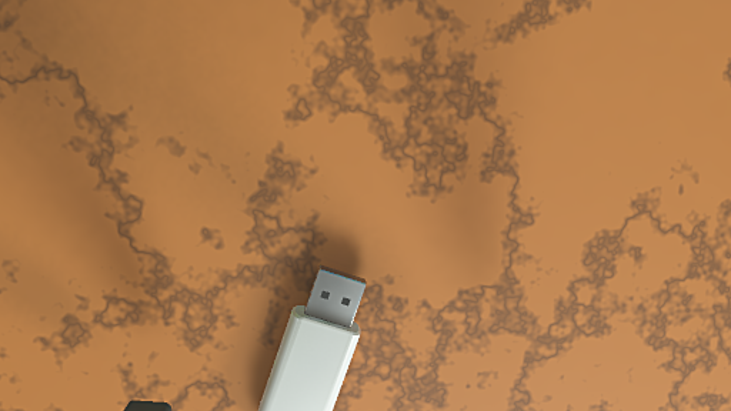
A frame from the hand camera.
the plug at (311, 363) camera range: 14cm
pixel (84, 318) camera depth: 15cm
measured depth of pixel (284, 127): 14cm
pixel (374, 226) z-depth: 14cm
